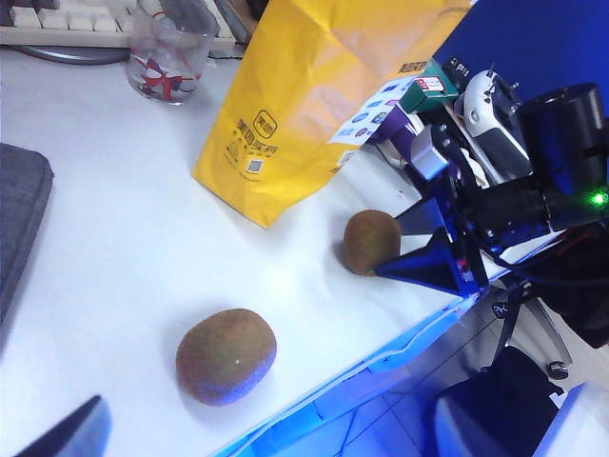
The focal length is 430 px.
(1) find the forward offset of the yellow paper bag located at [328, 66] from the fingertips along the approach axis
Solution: 26 centimetres
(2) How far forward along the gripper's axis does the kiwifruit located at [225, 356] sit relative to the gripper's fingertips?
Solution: 14 centimetres
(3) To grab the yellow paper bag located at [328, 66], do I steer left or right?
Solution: right
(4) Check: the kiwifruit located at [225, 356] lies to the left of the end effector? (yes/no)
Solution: yes
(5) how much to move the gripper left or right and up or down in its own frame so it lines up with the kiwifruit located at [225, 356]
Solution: 5 centimetres left, 13 centimetres down
